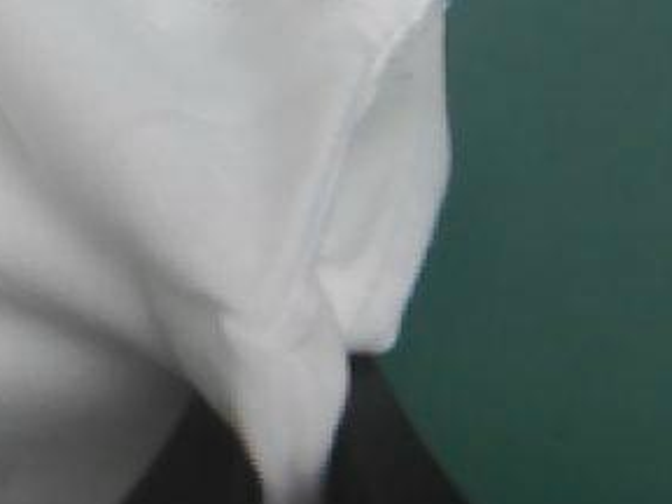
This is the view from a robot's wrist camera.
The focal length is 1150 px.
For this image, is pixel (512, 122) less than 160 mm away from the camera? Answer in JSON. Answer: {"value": false}
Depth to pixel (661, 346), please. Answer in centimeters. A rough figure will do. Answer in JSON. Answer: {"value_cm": 28}
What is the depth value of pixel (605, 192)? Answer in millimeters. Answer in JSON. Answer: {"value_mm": 273}
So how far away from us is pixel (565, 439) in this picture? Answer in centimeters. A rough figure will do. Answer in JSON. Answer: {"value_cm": 28}
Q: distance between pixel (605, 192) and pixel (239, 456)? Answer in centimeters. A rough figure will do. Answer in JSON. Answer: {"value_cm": 19}
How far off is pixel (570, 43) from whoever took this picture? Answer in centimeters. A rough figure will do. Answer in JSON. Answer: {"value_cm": 27}
